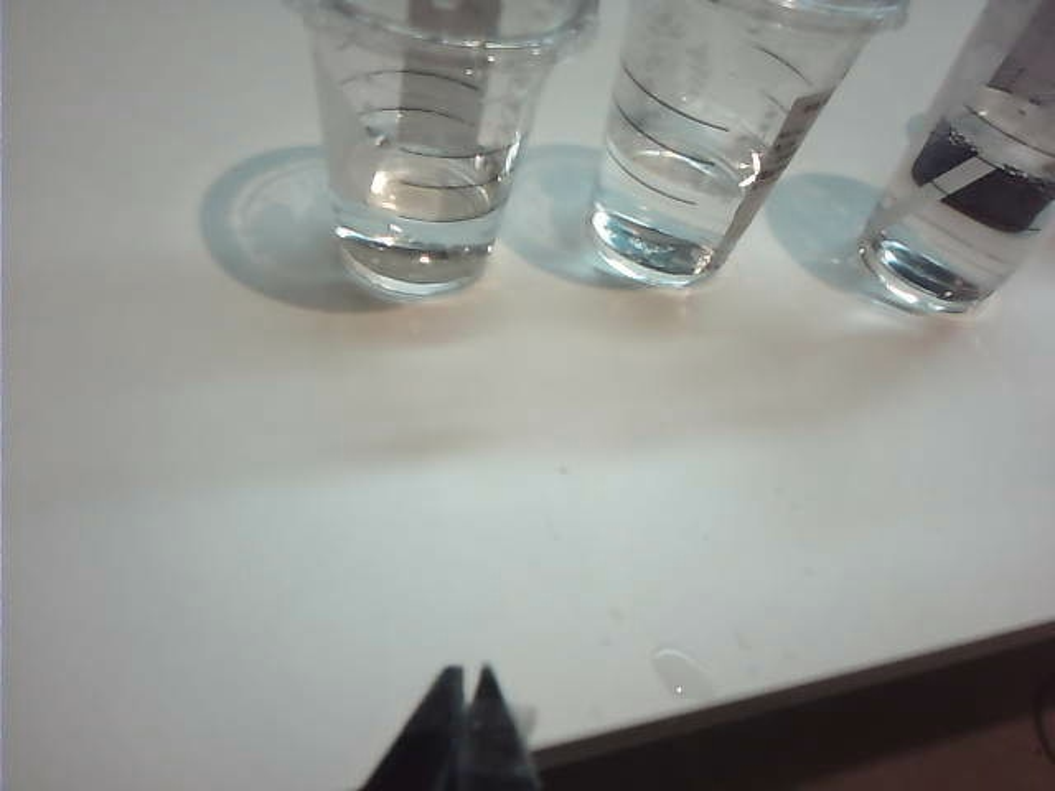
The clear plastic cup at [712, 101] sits 25 centimetres from the camera.
